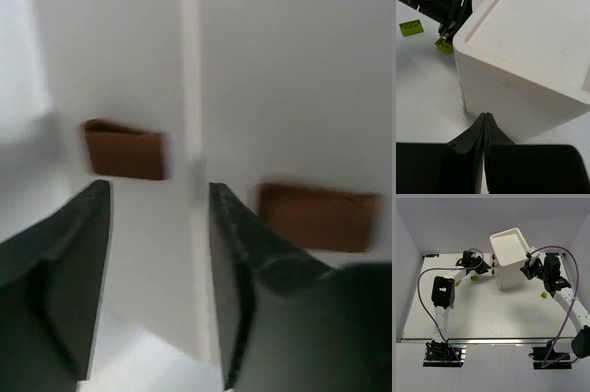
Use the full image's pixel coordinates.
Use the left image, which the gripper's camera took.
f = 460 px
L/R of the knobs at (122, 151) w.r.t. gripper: left
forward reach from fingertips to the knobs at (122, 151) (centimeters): 2.8
